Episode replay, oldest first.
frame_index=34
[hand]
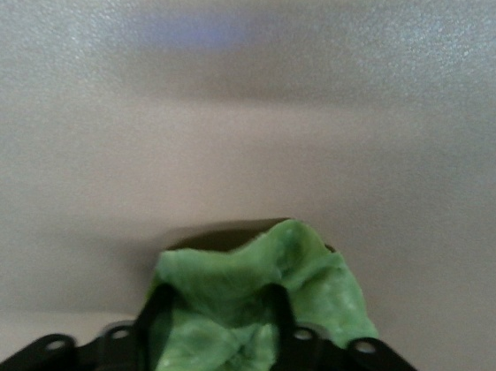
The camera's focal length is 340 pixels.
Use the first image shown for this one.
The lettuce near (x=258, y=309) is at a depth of 0.143 meters.
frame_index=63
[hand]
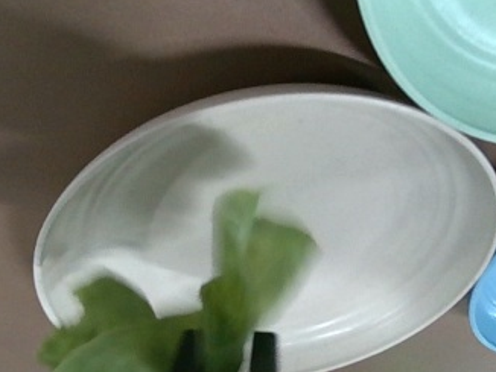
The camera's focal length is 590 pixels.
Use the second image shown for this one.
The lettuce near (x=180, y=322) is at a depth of 0.173 meters.
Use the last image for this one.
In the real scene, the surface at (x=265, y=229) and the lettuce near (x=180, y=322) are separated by 0.036 meters, point to point.
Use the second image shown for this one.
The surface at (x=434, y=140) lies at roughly 0.212 meters from the camera.
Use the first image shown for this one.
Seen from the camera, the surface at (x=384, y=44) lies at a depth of 0.116 meters.
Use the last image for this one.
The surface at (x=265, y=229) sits 0.170 meters from the camera.
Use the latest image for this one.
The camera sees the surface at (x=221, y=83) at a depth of 0.206 meters.
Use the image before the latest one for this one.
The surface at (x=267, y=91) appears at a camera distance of 0.121 meters.
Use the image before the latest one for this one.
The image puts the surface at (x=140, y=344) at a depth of 0.118 meters.
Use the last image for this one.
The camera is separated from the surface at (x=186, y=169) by 0.223 meters.
